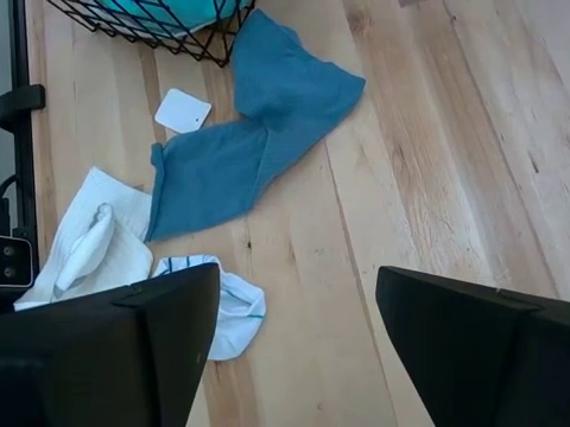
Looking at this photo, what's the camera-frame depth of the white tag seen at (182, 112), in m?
0.342 m
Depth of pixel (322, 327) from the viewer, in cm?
28.5 cm
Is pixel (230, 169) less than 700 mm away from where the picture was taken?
yes
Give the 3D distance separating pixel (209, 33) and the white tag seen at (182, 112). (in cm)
7.9 cm
